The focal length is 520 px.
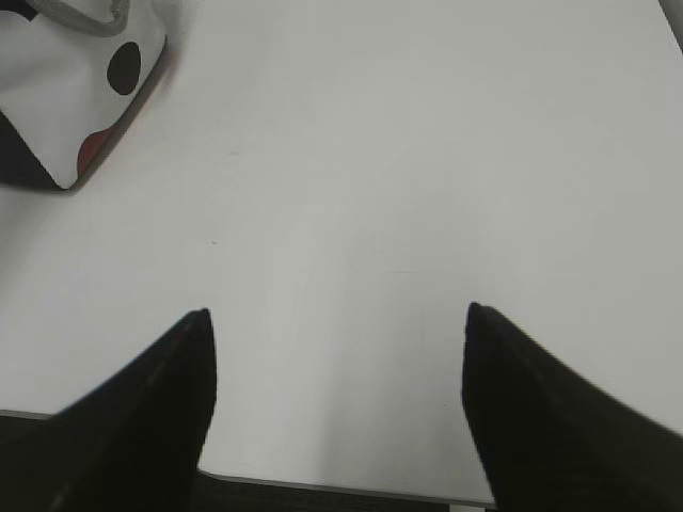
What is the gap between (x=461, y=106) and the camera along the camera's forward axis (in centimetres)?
49.9

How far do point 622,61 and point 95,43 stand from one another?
49.4 centimetres

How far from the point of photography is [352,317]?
373 mm

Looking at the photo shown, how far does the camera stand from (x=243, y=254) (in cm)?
40.6

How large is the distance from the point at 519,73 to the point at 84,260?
433 millimetres

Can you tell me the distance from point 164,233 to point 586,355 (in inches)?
12.68

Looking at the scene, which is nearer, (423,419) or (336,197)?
(423,419)

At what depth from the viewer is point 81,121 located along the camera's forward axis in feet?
1.395

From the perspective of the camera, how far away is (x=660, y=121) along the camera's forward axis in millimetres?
484

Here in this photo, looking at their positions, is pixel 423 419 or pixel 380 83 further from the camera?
pixel 380 83

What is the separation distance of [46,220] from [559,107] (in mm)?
461

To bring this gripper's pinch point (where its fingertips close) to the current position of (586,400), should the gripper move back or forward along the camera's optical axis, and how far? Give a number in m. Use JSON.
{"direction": "back", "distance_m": 0.040}

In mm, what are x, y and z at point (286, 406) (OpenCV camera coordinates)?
(-37, 110, 338)

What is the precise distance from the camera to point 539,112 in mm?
492

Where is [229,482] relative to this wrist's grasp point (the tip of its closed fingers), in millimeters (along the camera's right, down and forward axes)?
(-66, 121, 192)

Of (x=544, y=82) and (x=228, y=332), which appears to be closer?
(x=228, y=332)

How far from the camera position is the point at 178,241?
1.355 ft

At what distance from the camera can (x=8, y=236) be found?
16.43 inches

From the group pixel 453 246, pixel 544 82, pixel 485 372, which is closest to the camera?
pixel 485 372

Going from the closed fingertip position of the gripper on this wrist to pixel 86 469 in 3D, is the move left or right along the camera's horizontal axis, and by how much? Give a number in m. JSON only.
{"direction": "left", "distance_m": 0.029}

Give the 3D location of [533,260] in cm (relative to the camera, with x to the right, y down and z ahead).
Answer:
(14.3, 1.8, 39.7)

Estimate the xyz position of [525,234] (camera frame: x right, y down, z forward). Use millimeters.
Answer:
(142, -2, 411)

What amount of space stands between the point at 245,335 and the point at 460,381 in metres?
0.149

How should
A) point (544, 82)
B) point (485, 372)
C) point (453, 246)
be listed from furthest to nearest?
point (544, 82) > point (453, 246) > point (485, 372)

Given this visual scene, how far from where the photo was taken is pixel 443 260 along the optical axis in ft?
1.307

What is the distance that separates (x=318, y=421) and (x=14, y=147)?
0.303 meters

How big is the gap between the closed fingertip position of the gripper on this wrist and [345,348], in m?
0.244
